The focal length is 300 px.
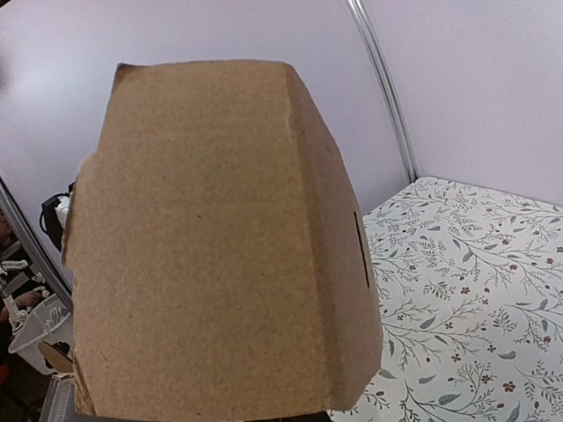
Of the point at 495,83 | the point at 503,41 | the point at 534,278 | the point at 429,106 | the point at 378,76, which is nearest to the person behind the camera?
the point at 534,278

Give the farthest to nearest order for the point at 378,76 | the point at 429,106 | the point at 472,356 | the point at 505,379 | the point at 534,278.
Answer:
the point at 378,76 → the point at 429,106 → the point at 534,278 → the point at 472,356 → the point at 505,379

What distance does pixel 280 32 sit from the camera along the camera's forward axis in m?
0.654

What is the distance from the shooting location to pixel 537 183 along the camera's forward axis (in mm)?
507

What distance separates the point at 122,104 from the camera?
0.063 meters

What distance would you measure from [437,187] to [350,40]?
47.8 cm

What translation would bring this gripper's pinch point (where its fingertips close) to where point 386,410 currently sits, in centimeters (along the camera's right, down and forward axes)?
(13.7, 21.6, 22.9)

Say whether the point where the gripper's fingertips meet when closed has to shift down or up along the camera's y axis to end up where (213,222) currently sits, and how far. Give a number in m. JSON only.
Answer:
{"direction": "up", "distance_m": 0.050}

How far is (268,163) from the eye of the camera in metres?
0.061

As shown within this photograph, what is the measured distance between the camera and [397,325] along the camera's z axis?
445mm

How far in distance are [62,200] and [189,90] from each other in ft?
1.517

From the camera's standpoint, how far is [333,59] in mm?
728

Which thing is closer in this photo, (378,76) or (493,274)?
(493,274)

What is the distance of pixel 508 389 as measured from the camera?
10.17 inches

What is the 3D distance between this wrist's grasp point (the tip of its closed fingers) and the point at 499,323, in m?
0.429

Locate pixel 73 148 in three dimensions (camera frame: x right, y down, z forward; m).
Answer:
(-0.455, -0.133, 0.535)

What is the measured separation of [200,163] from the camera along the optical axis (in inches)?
2.33

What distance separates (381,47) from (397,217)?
0.481 meters

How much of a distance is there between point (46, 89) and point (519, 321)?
980 millimetres

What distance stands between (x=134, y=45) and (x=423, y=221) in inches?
30.63

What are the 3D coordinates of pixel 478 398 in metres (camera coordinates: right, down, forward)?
(0.249, 0.241, 0.271)

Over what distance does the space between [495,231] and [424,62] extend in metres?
0.445

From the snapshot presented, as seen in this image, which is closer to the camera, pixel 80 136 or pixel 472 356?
pixel 472 356

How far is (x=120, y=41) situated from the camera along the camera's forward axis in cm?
52.1

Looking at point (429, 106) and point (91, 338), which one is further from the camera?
point (429, 106)

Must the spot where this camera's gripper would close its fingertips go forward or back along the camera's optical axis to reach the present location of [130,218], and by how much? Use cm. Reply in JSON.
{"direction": "back", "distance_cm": 4.0}

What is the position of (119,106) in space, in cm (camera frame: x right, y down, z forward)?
(-4.0, -2.5, 6.2)
